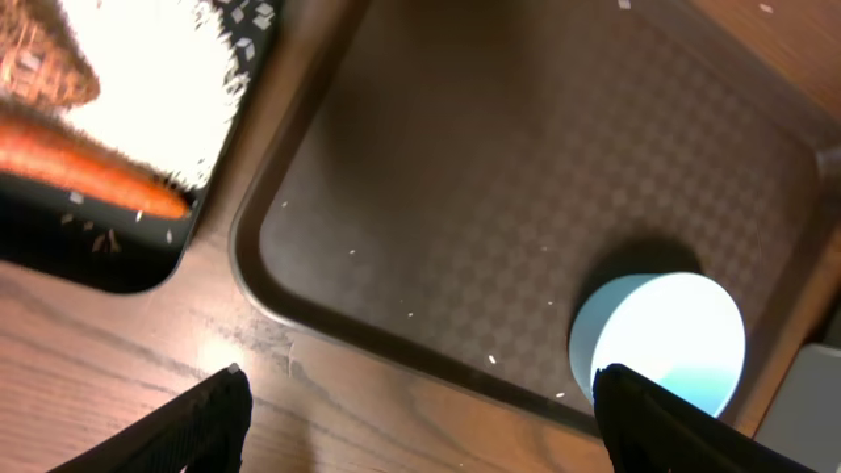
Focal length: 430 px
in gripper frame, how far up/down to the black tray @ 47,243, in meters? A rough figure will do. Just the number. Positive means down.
0.03

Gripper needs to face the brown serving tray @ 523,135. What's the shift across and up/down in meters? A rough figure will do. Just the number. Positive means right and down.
(0.07, -0.01)

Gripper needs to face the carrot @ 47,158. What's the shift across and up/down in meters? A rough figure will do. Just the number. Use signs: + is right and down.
(-0.18, -0.02)

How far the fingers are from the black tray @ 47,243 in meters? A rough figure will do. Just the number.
0.24

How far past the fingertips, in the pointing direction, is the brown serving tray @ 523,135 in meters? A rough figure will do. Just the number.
0.21

